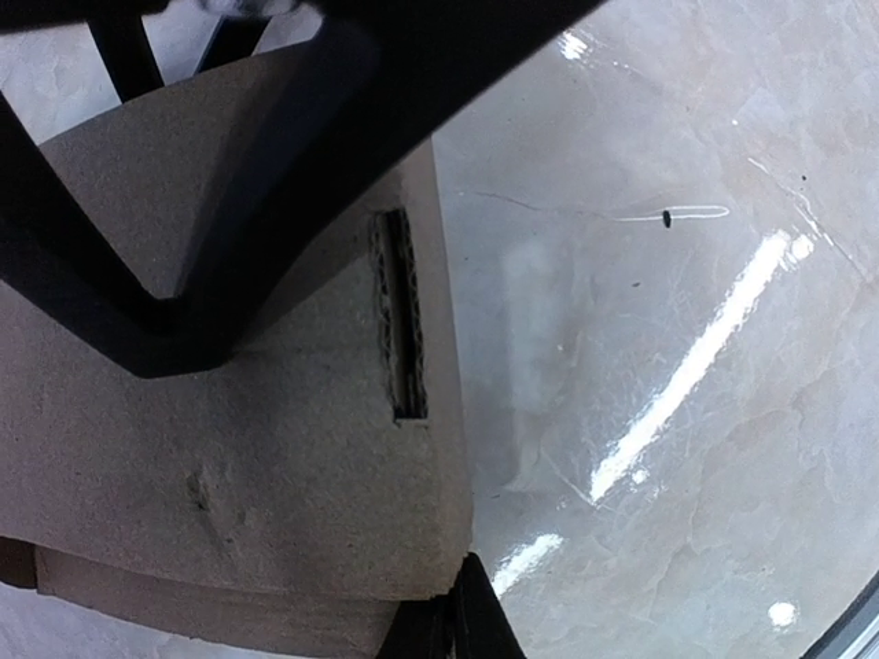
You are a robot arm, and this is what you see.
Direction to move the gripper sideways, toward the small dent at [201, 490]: left.
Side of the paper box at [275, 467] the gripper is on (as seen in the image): right
